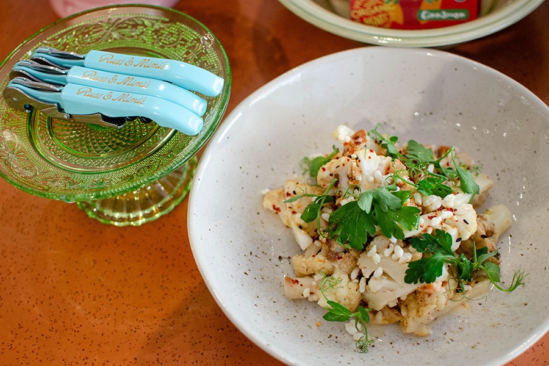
What is the maximum extent of the green herb garnish at (459, 261)?
6.4 cm

depth of the green herb garnish at (459, 261)
40.5 cm

Find the distance between the light blue handled utensil at (100, 104) and the camera.
43.1 cm

Ignore everything else; how wide is the curly tendril microgreen at (345, 312)?
2.0 cm

Can I get the width of the roasted cauliflower floret at (446, 216)?
3.0 cm

Looking at this photo, what's the depth of the curly tendril microgreen at (345, 312)?
40.4 cm

